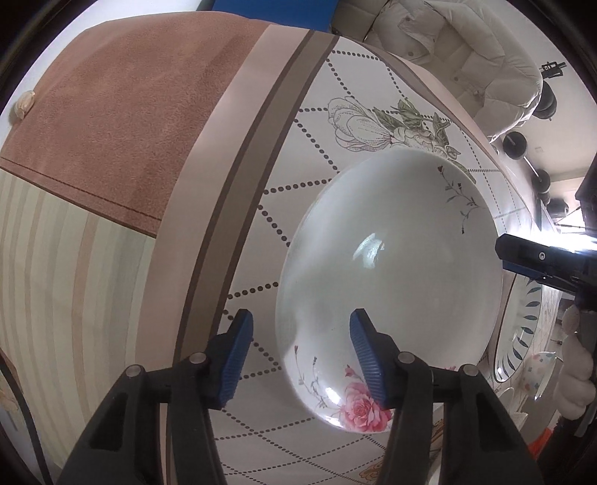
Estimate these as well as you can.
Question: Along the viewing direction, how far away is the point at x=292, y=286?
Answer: About 0.11 m

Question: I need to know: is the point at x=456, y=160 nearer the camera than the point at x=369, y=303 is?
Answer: No

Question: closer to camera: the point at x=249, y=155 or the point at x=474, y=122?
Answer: The point at x=249, y=155

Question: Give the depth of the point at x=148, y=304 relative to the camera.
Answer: About 0.12 m

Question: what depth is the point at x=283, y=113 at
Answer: About 0.14 m

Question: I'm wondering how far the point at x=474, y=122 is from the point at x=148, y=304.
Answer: About 0.39 m

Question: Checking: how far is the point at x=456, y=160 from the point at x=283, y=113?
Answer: About 0.17 m

